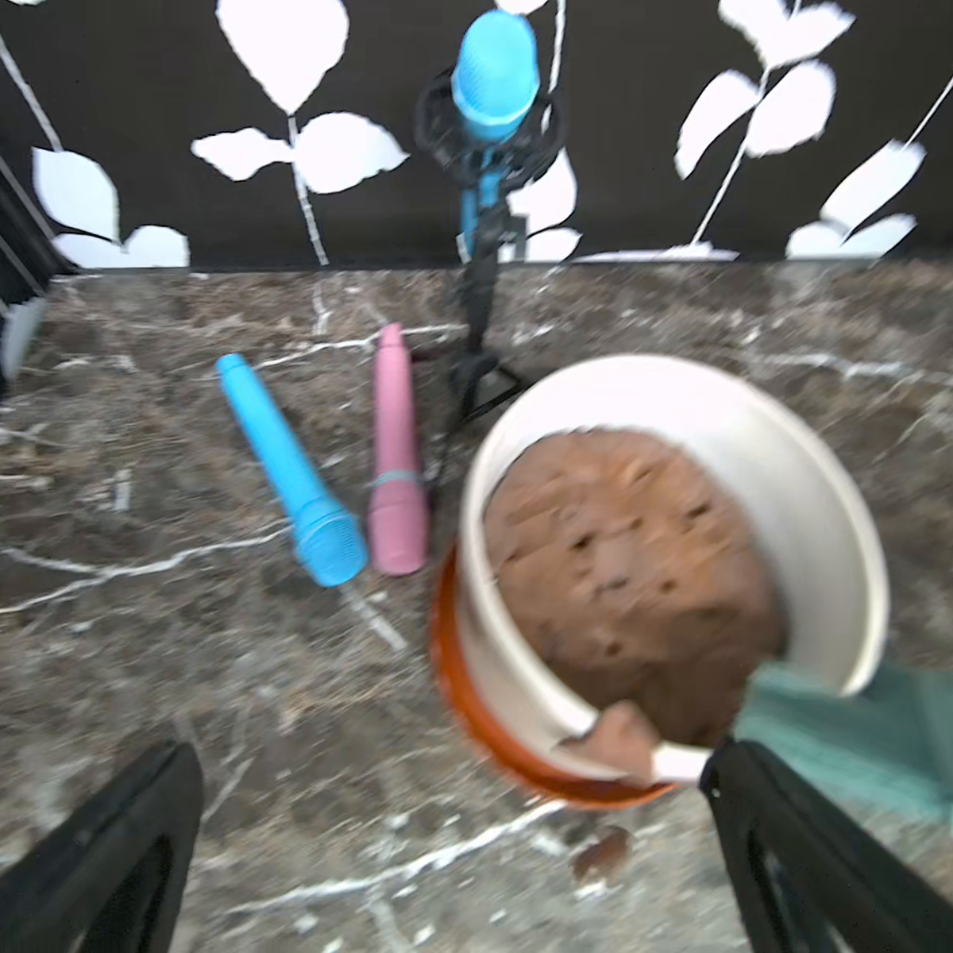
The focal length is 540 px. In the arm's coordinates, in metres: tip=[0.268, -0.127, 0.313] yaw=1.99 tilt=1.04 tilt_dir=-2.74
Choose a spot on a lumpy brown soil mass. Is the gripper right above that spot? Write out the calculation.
Lumpy brown soil mass: at (634, 577)
Going straight down, the gripper lands at: (436, 809)
Gap right in the picture: about 0.111 m
Gap up in the picture: about 0.105 m
Picture right, in the arm's axes = (cos(yaw), sin(yaw)) = (cos(1.99), sin(1.99)) = (-0.407, 0.913)
Picture up, in the arm's axes = (-sin(yaw), cos(yaw)) = (-0.913, -0.407)
Move = gap right * picture right + gap up * picture up = 0.111 * (-0.407, 0.913) + 0.105 * (-0.913, -0.407) = (-0.141, 0.059) m
Target = tip + move = (0.268, -0.127) + (-0.141, 0.059) = (0.127, -0.068) m
Distance to move = sqrt((-0.141)^2 + 0.059^2) = 0.153 m
Lined up (within 0.02 m)? 0.153 >= 0.02, so no
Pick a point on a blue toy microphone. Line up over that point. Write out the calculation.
Blue toy microphone: at (326, 530)
Going straight down, the gripper lands at: (436, 809)
Gap right in the picture: about -0.084 m
Gap up in the picture: about 0.163 m
Picture right, in the arm's axes = (cos(yaw), sin(yaw)) = (cos(1.99), sin(1.99)) = (-0.407, 0.913)
Picture up, in the arm's axes = (-sin(yaw), cos(yaw)) = (-0.913, -0.407)
Move = gap right * picture right + gap up * picture up = -0.084 * (-0.407, 0.913) + 0.163 * (-0.913, -0.407) = (-0.115, -0.143) m
Target = tip + move = (0.268, -0.127) + (-0.115, -0.143) = (0.153, -0.270) m
Distance to move = sqrt((-0.115)^2 + (-0.143)^2) = 0.184 m
Lined up before the move (within 0.02 m)? 0.184 >= 0.02, so no
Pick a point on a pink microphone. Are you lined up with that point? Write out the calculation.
Pink microphone: at (395, 521)
Going straight down, the gripper lands at: (436, 809)
Gap right in the picture: about -0.034 m
Gap up in the picture: about 0.172 m
Picture right, in the arm's axes = (cos(yaw), sin(yaw)) = (cos(1.99), sin(1.99)) = (-0.407, 0.913)
Picture up, in the arm's axes = (-sin(yaw), cos(yaw)) = (-0.913, -0.407)
Move = gap right * picture right + gap up * picture up = -0.034 * (-0.407, 0.913) + 0.172 * (-0.913, -0.407) = (-0.143, -0.101) m
Target = tip + move = (0.268, -0.127) + (-0.143, -0.101) = (0.125, -0.228) m
Distance to move = sqrt((-0.143)^2 + (-0.101)^2) = 0.175 m
Lined up (within 0.02 m)? 0.175 >= 0.02, so no
